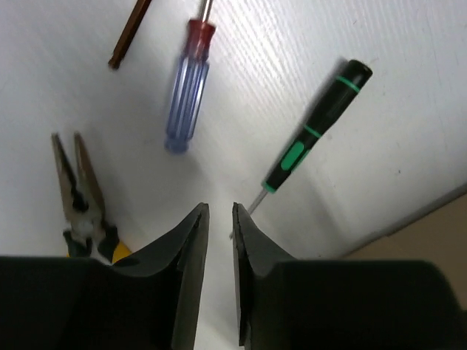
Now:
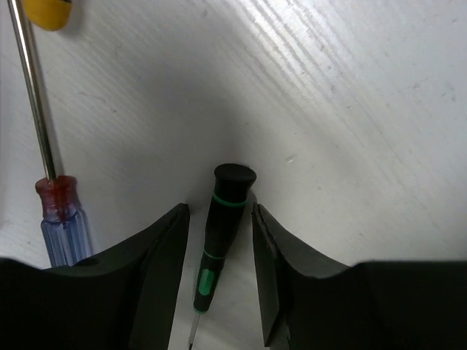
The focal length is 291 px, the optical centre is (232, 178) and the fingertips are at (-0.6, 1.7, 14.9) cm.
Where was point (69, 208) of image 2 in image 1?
[208, 53]
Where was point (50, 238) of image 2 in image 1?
[184, 75]
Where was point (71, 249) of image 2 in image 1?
[196, 91]
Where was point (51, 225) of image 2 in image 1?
[189, 63]
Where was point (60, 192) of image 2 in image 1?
[208, 34]
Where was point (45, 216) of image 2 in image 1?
[190, 51]
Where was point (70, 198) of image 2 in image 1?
[209, 44]
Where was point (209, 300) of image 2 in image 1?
[284, 177]
